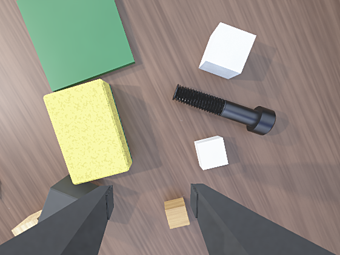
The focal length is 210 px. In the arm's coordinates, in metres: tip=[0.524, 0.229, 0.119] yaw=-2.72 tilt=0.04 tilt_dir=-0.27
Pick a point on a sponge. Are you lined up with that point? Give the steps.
Sponge: pixel (89, 130)
Where the gripper would land: (154, 154)
Gap right in the image ≈ -0.069 m
Gap up in the image ≈ 0.035 m
Image right, in the arm's axes = (cos(yaw), sin(yaw)) = (cos(-2.72), sin(-2.72)) = (-0.912, -0.409)
Image up, in the arm's axes = (-sin(yaw), cos(yaw)) = (0.409, -0.912)
Move = gap right · image right + gap up · image up = -0.069 · (-0.912, -0.409) + 0.035 · (0.409, -0.912) = (0.077, -0.004) m
Target = tip + move = (0.524, 0.229) + (0.077, -0.004) = (0.601, 0.225) m
Length of the move = √(0.077² + (-0.004)²) = 0.077 m
Lined up (within 0.02 m)? 0.077 ≥ 0.02, so no
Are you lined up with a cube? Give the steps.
Cube: pixel (176, 213)
Where the gripper would land: (154, 154)
Gap right in the image ≈ 0.027 m
Gap up in the image ≈ -0.068 m
Image right, in the arm's axes = (cos(yaw), sin(yaw)) = (cos(-2.72), sin(-2.72)) = (-0.912, -0.409)
Image up, in the arm's axes = (-sin(yaw), cos(yaw)) = (0.409, -0.912)
Move = gap right · image right + gap up · image up = 0.027 · (-0.912, -0.409) + (-0.068) · (0.409, -0.912) = (-0.052, 0.051) m
Target = tip + move = (0.524, 0.229) + (-0.052, 0.051) = (0.472, 0.280) m
Length of the move = √((-0.052)² + 0.051²) = 0.073 m
Lined up (within 0.02 m)? 0.073 ≥ 0.02, so no
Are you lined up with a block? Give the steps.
Block: pixel (210, 153)
Where the gripper would land: (154, 154)
Gap right in the image ≈ 0.068 m
Gap up in the image ≈ 0.005 m
Image right, in the arm's axes = (cos(yaw), sin(yaw)) = (cos(-2.72), sin(-2.72)) = (-0.912, -0.409)
Image up, in the arm's axes = (-sin(yaw), cos(yaw)) = (0.409, -0.912)
Move = gap right · image right + gap up · image up = 0.068 · (-0.912, -0.409) + 0.005 · (0.409, -0.912) = (-0.060, -0.032) m
Target = tip + move = (0.524, 0.229) + (-0.060, -0.032) = (0.464, 0.197) m
Length of the move = √((-0.060)² + (-0.032)²) = 0.068 m
Lined up (within 0.02 m)? 0.068 ≥ 0.02, so no
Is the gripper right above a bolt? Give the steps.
Bolt: pixel (228, 109)
Where the gripper would land: (154, 154)
Gap right in the image ≈ 0.085 m
Gap up in the image ≈ 0.054 m
Image right, in the arm's axes = (cos(yaw), sin(yaw)) = (cos(-2.72), sin(-2.72)) = (-0.912, -0.409)
Image up, in the arm's axes = (-sin(yaw), cos(yaw)) = (0.409, -0.912)
Move = gap right · image right + gap up · image up = 0.085 · (-0.912, -0.409) + 0.054 · (0.409, -0.912) = (-0.055, -0.084) m
Target = tip + move = (0.524, 0.229) + (-0.055, -0.084) = (0.469, 0.145) m
Length of the move = √((-0.055)² + (-0.084)²) = 0.100 m
Lined up (within 0.02 m)? 0.100 ≥ 0.02, so no
